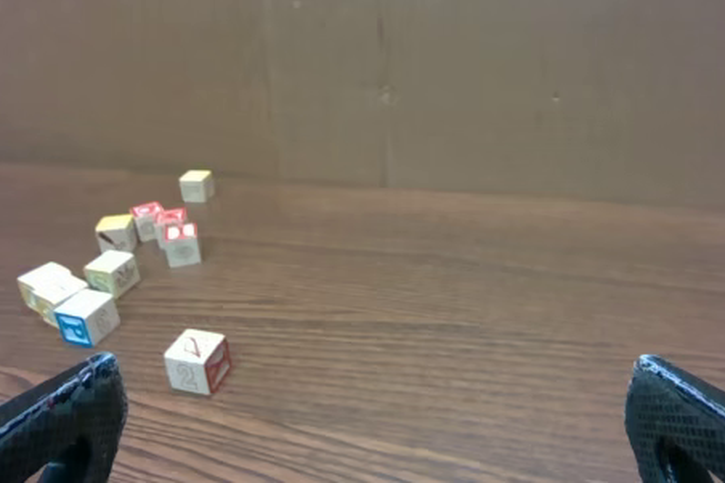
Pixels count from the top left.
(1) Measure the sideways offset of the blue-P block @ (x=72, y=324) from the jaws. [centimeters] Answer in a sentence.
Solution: In the left-right direction, the blue-P block @ (x=72, y=324) is displaced from the claw by 22.9 cm left.
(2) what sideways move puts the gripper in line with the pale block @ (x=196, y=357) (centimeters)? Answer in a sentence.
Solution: The sideways correction needed to align the end effector with the pale block @ (x=196, y=357) is 11.7 cm left.
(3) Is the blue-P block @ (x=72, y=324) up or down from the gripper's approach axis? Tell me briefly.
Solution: It's down.
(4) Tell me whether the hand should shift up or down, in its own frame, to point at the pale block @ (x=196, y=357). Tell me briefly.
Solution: Move the gripper down.
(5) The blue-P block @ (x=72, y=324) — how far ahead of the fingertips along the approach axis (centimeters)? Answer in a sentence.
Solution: Along where the gripper points, the separation between its tips and the blue-P block @ (x=72, y=324) is 24.1 cm.
